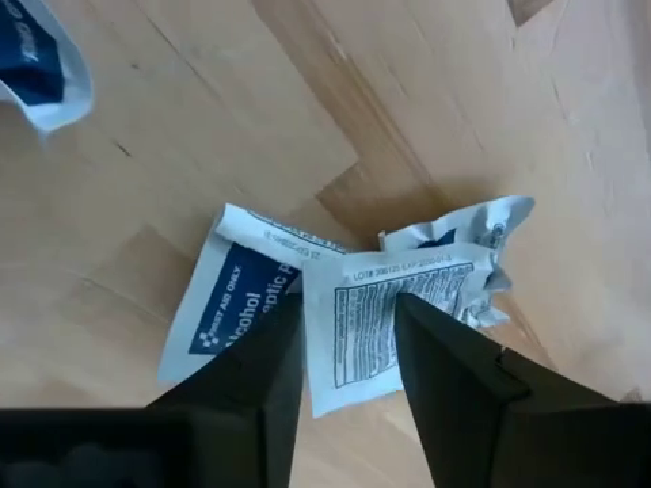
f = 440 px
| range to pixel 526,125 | 4.3 inches. |
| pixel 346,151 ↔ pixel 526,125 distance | 1.9 inches. |
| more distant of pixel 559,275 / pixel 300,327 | Pixel 559,275. |
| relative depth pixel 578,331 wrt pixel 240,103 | 3.1 inches. |
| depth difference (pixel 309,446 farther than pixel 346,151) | 1.9 inches. |
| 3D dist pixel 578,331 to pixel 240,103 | 5.8 inches. |
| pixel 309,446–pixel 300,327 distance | 3.1 inches. |
